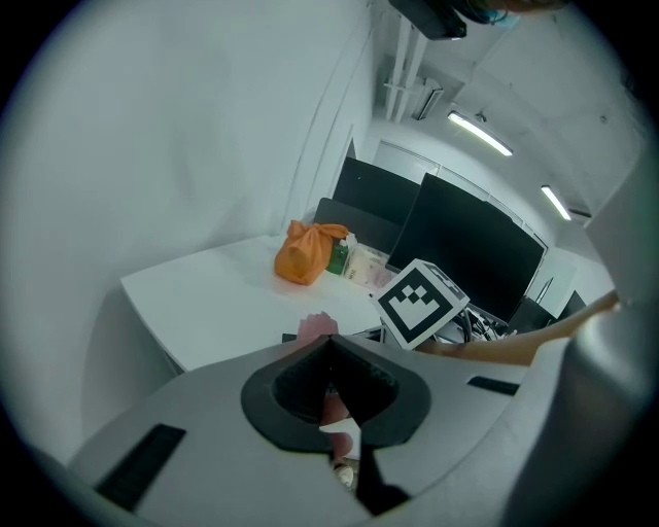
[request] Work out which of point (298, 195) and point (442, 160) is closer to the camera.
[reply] Point (298, 195)
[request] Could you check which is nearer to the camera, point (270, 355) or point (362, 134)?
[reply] Point (270, 355)
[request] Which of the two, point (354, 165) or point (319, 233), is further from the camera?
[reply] Point (354, 165)
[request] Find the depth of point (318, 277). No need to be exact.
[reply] Around 21 inches
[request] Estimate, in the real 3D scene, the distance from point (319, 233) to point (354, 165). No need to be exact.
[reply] Around 15 inches
